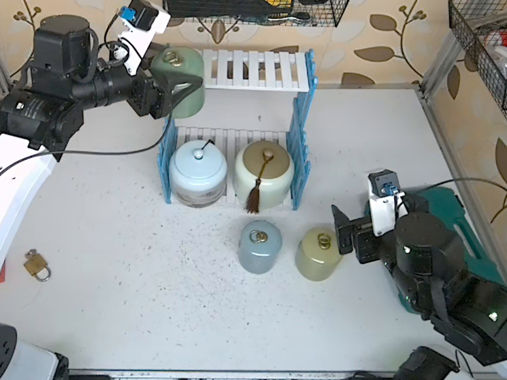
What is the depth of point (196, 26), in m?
1.120
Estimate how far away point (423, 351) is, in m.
0.688
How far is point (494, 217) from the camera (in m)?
1.011
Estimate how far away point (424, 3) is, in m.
1.052
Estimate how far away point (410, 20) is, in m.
1.097
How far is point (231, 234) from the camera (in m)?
0.952
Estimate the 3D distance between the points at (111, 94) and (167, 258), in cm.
46.8
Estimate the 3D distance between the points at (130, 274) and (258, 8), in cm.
59.2
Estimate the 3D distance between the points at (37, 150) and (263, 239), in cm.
51.7
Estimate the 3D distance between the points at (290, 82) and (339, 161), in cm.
32.6
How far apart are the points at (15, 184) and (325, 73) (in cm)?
97.1
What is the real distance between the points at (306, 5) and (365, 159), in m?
0.403
